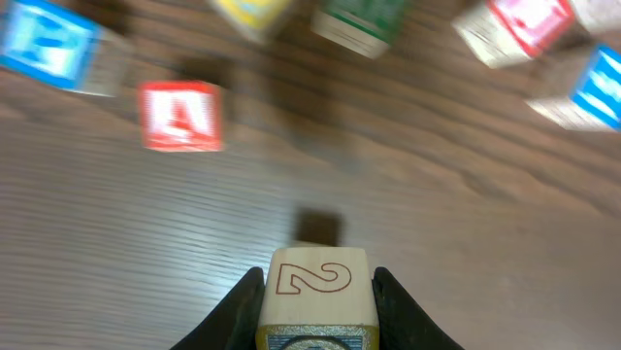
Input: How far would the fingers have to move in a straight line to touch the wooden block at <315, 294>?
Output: 1.4 centimetres
